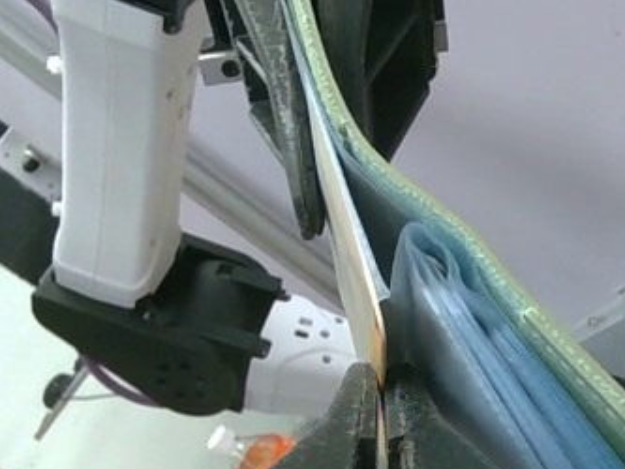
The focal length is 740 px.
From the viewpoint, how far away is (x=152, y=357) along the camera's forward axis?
0.432 meters

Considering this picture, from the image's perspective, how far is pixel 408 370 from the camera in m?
0.129

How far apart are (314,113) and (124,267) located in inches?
10.90

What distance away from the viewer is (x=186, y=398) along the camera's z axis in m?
0.445

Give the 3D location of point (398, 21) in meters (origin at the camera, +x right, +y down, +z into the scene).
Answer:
(0.025, -0.060, 0.214)

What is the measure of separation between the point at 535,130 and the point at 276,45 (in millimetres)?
512

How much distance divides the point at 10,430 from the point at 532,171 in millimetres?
2399

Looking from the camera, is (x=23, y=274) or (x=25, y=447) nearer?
(x=23, y=274)

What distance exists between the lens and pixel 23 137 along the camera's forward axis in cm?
118.2

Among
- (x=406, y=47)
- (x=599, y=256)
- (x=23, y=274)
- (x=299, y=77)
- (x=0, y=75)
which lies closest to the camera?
(x=299, y=77)

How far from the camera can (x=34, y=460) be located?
8.460ft

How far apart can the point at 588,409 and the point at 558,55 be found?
1.825 feet

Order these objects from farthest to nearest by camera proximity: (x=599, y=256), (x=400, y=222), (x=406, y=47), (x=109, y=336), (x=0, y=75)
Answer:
(x=0, y=75)
(x=599, y=256)
(x=109, y=336)
(x=406, y=47)
(x=400, y=222)

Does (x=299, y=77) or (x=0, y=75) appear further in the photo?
(x=0, y=75)

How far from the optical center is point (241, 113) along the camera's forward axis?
71.9 cm

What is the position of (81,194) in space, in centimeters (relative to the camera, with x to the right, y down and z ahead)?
(-11.7, -2.0, 39.3)

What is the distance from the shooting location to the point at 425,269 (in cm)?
11.9

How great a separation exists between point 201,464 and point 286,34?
291.4cm

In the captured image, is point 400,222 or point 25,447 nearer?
point 400,222

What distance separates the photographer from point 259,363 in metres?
0.432

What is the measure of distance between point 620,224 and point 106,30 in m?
0.524

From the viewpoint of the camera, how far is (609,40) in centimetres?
58.1

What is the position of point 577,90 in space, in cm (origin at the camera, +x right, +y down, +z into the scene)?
(22.4, -12.1, 61.4)
